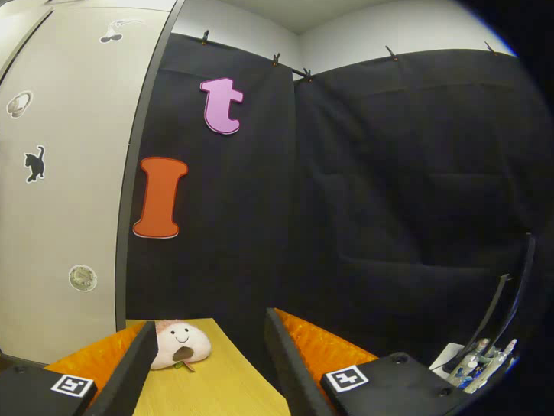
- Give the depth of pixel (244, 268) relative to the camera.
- 100.2 cm
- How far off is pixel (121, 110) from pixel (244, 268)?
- 86.3 cm
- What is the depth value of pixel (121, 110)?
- 27.2 cm
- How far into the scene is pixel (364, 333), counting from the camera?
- 82.7 cm
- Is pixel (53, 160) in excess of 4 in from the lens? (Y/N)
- Y
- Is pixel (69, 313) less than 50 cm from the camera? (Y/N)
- Y
